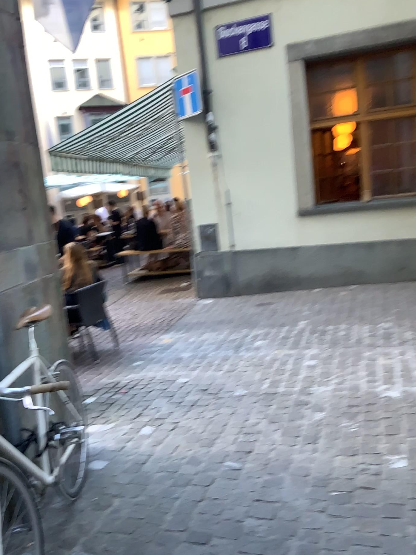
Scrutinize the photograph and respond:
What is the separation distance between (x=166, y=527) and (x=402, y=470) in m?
1.13

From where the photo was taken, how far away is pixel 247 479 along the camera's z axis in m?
2.41

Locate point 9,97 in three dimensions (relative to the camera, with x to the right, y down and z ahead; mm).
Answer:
(-984, -890, 2371)

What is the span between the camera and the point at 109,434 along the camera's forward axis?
121 inches

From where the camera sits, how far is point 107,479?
2520 millimetres

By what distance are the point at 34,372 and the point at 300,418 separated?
5.44 ft

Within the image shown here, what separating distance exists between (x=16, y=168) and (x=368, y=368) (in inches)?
110

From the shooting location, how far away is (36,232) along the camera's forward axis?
2576 mm

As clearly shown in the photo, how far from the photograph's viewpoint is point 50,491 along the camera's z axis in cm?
242

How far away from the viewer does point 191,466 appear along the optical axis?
2584 millimetres

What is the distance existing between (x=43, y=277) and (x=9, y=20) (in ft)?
4.33

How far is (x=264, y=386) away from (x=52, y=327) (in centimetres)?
166

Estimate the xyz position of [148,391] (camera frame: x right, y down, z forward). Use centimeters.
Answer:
(-47, 90, 384)

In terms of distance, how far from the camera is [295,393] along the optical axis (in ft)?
11.1

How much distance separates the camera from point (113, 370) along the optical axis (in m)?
4.58

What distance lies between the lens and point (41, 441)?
2172 mm

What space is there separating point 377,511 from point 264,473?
0.59m

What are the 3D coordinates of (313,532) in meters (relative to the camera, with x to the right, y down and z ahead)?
(0.42, 1.02, 1.96)
